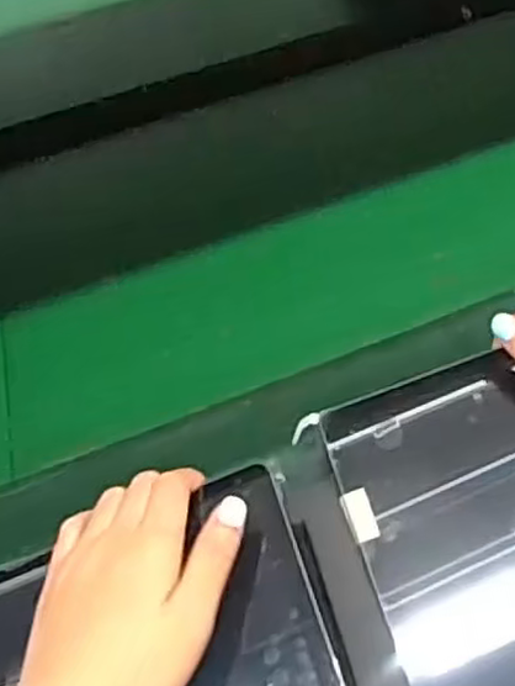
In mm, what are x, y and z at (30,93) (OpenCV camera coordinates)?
(-213, -240, 748)

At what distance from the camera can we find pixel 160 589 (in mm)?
361

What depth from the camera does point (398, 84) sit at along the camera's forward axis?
2.553 ft

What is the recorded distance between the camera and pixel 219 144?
0.80 m

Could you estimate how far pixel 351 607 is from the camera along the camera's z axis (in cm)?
39.3

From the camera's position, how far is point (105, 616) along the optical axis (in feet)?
1.17

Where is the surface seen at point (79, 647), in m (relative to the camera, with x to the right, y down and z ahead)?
(-0.067, 0.116, 0.350)

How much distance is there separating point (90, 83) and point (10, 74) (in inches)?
3.05

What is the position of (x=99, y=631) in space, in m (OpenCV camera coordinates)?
(-0.060, 0.111, 0.353)

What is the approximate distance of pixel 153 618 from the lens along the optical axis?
353 millimetres

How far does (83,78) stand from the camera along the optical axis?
0.77m

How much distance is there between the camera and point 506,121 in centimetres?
78.9

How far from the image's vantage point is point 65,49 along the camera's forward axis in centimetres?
75.2
